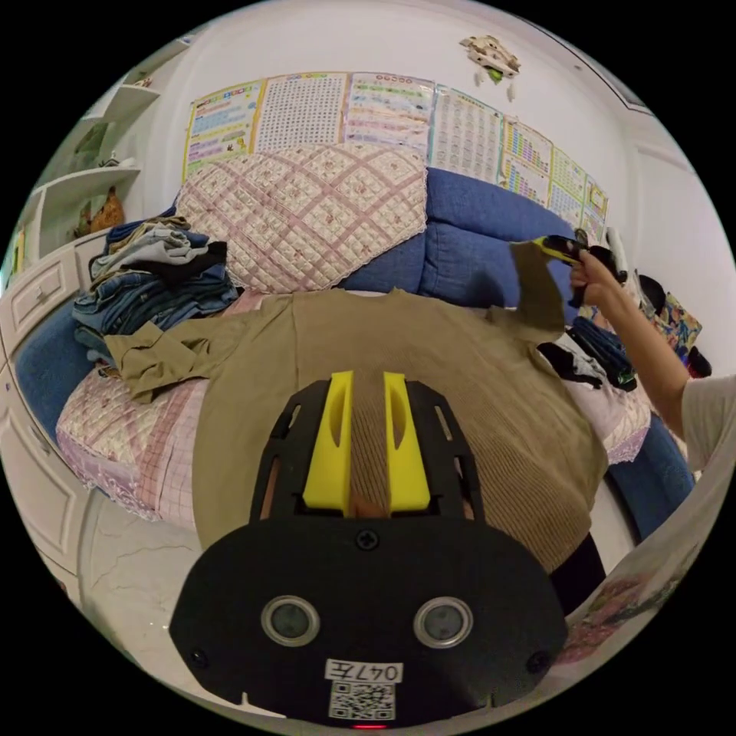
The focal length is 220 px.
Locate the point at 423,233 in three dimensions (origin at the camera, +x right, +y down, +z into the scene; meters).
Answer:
(0.313, -0.860, 1.123)

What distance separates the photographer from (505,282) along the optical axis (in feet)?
4.191

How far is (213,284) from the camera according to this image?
74.5 cm

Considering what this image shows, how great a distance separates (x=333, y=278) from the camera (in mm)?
1167

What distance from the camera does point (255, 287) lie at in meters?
1.102

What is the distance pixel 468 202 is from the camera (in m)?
1.112

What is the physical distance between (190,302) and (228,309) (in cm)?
25.4

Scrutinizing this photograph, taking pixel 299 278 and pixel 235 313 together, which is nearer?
pixel 235 313

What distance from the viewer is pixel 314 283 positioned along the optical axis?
1168mm

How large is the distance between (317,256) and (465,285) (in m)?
0.950

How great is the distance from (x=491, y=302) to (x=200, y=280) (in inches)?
66.06

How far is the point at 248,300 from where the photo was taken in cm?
96.7

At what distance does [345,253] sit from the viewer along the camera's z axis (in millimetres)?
1092

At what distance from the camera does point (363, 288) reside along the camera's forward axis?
4.057ft

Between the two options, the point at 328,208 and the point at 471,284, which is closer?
the point at 328,208

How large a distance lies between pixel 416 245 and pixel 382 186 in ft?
1.361

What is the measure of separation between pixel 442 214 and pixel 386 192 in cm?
42.4

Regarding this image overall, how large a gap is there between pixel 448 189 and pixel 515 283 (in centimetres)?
81.0

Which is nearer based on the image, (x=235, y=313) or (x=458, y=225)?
(x=235, y=313)

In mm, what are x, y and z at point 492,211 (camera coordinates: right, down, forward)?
(871, -1183, 1140)

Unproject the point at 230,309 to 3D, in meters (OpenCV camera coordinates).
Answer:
(-0.700, -0.324, 0.899)
